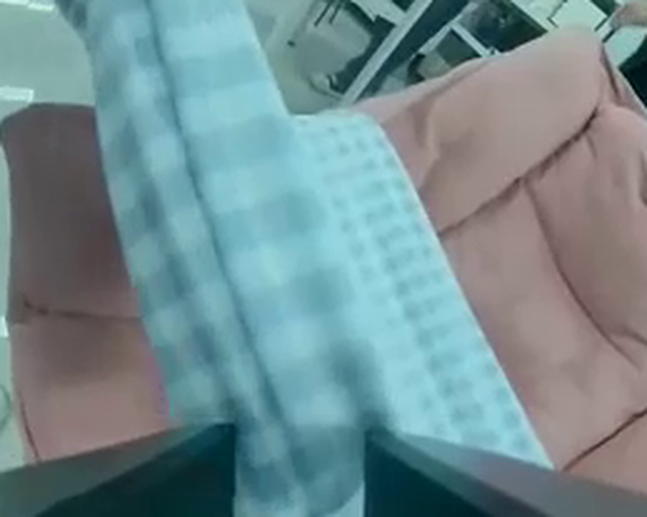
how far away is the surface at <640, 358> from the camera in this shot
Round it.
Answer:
about 0.40 meters
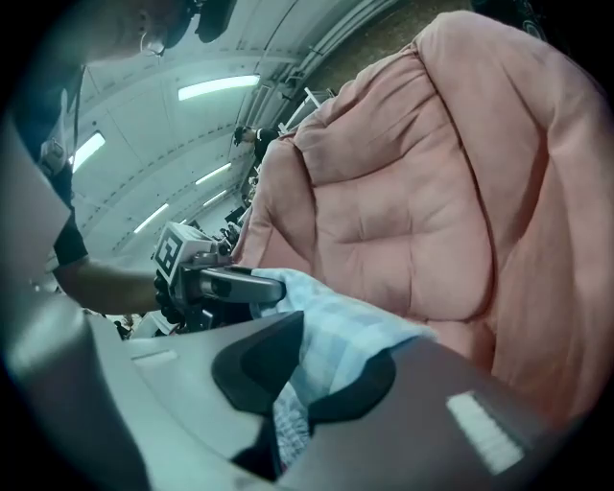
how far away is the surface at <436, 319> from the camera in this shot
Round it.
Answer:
about 0.17 meters
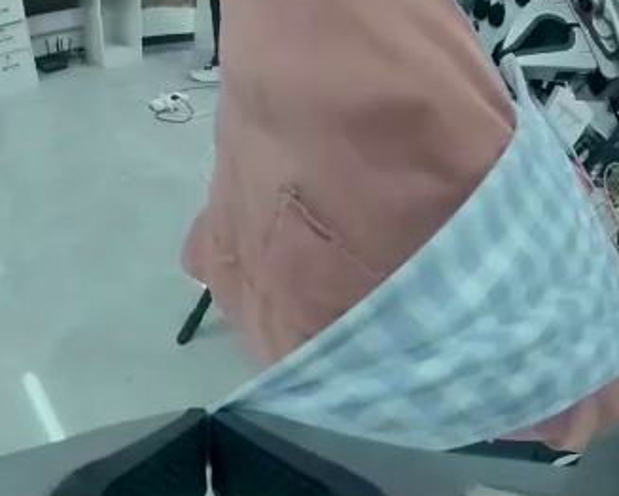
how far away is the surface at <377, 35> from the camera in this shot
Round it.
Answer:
about 0.14 meters
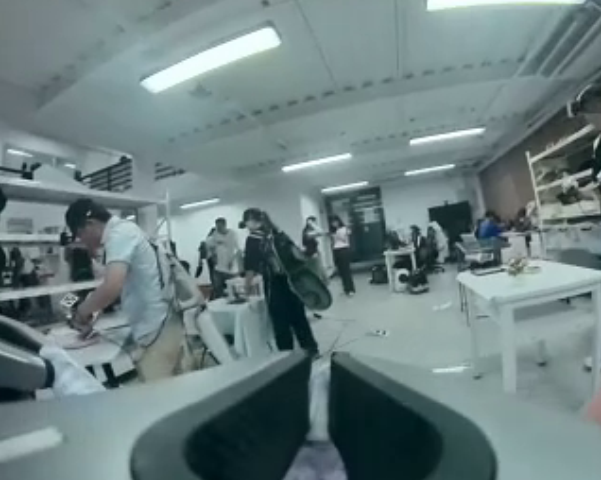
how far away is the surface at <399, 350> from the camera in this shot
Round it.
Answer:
about 2.57 meters
